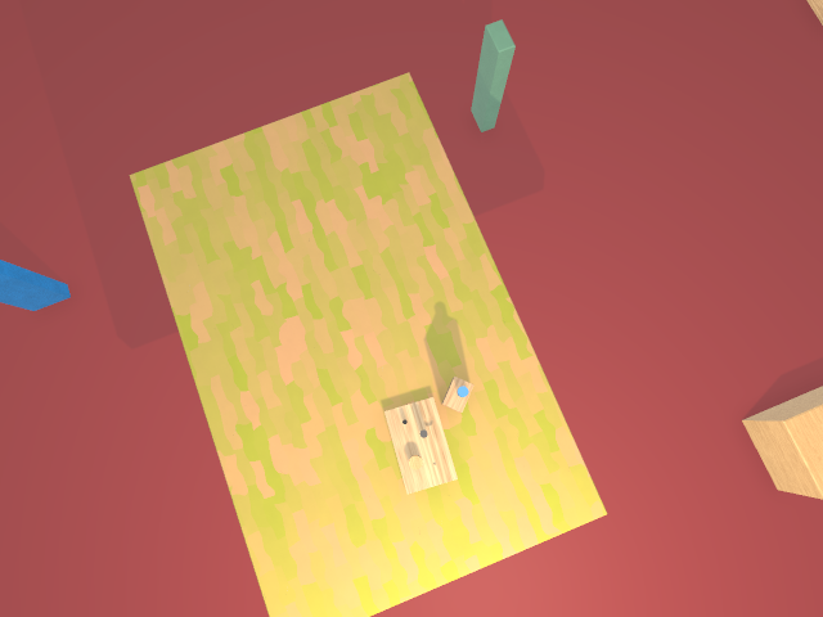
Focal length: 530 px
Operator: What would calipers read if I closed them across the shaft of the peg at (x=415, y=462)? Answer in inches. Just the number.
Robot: 1.1
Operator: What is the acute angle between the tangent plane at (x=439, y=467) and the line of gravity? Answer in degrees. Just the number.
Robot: 89
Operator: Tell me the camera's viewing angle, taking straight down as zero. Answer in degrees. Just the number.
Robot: 11
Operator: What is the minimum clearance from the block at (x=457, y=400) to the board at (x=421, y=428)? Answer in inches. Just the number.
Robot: 0.5
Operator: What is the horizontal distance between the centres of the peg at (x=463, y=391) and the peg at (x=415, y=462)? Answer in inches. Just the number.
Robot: 6.7
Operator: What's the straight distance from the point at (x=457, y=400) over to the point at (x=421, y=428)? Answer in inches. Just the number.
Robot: 4.3
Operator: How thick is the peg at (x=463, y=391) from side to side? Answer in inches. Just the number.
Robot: 0.8
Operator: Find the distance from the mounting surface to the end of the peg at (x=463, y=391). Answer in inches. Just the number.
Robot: 0.7
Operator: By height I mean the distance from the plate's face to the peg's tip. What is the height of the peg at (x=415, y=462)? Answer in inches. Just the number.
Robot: 0.7
